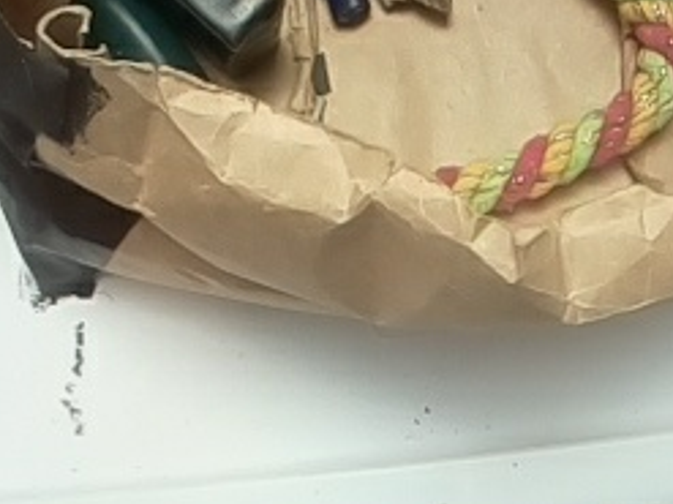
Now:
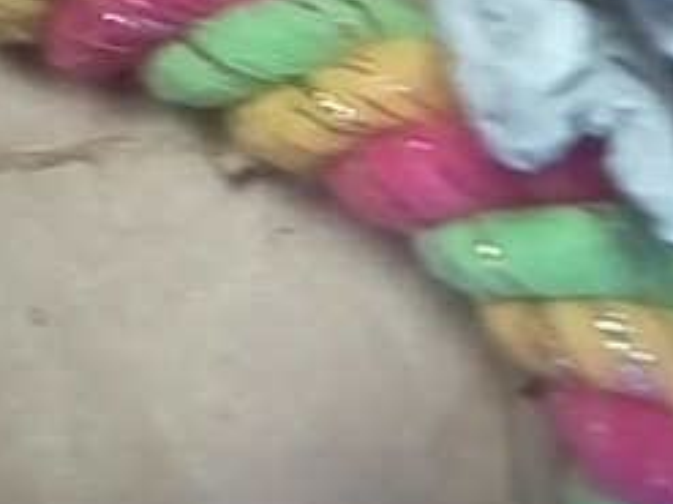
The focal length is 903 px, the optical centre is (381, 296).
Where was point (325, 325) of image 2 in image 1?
[569, 18]
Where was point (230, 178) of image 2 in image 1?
out of view
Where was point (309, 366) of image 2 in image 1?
[563, 29]
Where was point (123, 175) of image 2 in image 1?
out of view
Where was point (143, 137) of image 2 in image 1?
out of view
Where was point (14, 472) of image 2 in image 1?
[471, 50]
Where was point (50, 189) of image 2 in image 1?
out of view
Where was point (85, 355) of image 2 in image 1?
[496, 18]
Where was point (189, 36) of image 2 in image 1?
out of view
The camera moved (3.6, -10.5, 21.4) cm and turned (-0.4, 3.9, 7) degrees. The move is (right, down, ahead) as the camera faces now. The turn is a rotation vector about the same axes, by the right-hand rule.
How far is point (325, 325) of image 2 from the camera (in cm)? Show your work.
Same point in image 1: (569, 18)
Lens distortion: small
Without the rotation = (569, 18) rotated by (0.4, -3.9, -7) degrees = (471, -3)
Parallax in y = -3 - 325 = -328 px
Pixels from centre = -3 - 296 = -299 px
Depth = (focal length × move down - pixels from centre × move ahead) / parallax = (903 × (-10.5) - (-299) × 21.4) / (-328) = (-9481.5 - (-6398.6)) / (-328) = -3082.9 / (-328) = 9.4 cm
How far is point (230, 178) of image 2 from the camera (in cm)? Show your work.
Same point in image 1: out of view, so can't triangulate
Estimated depth ≈ 9.1 cm
